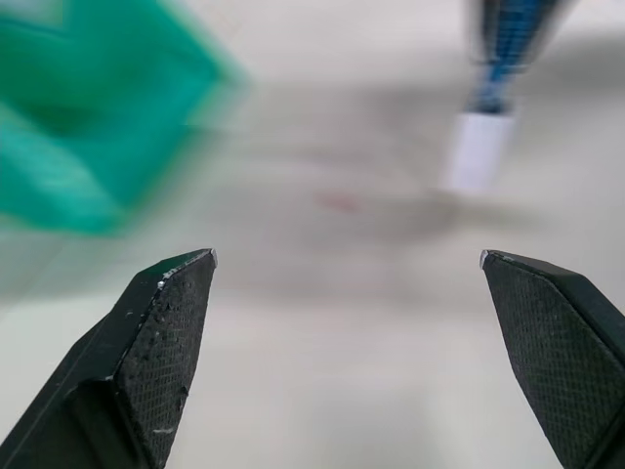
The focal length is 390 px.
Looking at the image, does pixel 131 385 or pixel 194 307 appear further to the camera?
pixel 194 307

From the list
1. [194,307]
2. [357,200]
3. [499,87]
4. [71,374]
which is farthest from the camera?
[357,200]

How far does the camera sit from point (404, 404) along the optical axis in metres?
0.110

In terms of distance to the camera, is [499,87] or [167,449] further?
[499,87]

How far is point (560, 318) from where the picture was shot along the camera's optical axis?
0.070m

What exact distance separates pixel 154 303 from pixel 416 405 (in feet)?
0.261

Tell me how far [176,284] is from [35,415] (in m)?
0.031

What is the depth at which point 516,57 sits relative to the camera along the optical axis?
0.135 metres

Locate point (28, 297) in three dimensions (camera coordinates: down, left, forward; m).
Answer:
(0.027, 0.122, 0.164)

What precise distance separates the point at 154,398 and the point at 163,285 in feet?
0.064

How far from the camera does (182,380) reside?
7.8 centimetres

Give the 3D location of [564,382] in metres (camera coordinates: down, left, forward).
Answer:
(0.026, -0.046, 0.069)

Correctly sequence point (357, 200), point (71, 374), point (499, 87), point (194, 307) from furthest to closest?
point (357, 200) > point (499, 87) > point (194, 307) > point (71, 374)

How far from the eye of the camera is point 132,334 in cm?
6.2

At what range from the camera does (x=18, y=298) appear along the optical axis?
6.47 inches

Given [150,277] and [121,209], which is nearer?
[150,277]

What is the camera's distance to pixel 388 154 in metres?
0.207

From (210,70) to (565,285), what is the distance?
196 millimetres

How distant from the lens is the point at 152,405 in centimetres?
6.6

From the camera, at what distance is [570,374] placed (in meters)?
0.067

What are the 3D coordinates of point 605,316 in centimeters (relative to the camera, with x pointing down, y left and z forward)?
(1.4, -5.0, 6.5)

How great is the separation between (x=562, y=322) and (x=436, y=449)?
0.169 ft
